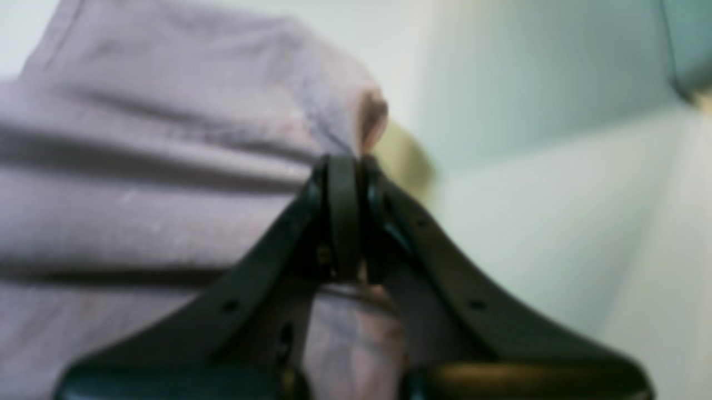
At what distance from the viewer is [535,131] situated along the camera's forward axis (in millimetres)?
168

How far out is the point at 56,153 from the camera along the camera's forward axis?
0.433ft

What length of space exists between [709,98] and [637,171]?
76 millimetres

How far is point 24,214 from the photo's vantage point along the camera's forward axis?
126 mm

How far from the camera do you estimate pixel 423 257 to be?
7.0cm

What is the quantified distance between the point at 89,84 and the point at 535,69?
23.1 cm

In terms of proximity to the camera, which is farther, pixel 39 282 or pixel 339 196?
pixel 39 282

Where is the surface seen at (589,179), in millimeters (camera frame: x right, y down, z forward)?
(126, -11, 164)

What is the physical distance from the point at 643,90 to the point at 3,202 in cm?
33.3

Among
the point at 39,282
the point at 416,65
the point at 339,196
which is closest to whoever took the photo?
the point at 339,196

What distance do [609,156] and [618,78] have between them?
53 mm

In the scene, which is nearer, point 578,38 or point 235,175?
point 235,175

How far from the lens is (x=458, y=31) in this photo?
0.18 metres

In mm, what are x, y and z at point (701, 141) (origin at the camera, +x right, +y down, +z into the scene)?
(204, -35, 176)

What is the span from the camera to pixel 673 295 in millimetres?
154

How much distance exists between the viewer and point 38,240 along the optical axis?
0.12 meters

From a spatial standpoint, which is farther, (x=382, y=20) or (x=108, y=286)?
(x=382, y=20)

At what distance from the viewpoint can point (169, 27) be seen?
15.2 centimetres

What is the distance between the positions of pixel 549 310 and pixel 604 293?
0.104ft

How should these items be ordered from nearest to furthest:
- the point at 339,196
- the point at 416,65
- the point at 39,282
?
the point at 339,196 < the point at 39,282 < the point at 416,65

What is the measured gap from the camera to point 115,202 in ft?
0.43

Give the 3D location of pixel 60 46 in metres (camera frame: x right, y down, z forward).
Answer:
(-0.145, -0.075, 0.146)

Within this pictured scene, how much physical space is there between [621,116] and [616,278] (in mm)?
93
